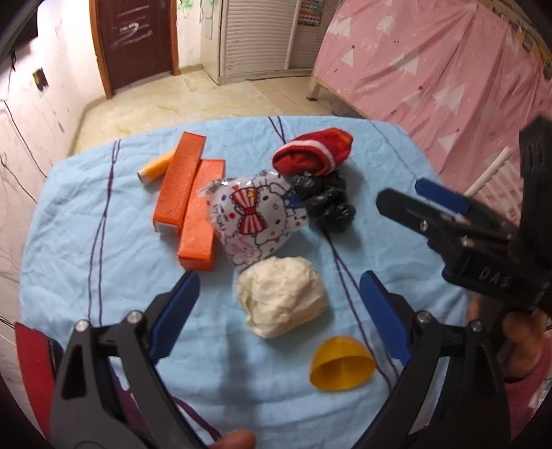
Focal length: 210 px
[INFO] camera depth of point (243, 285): 12.4 cm
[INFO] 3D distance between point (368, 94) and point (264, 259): 157.1 cm
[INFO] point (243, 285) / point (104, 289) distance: 12.2 cm
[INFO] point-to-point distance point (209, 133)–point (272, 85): 203.7 cm
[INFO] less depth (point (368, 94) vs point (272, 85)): point (368, 94)
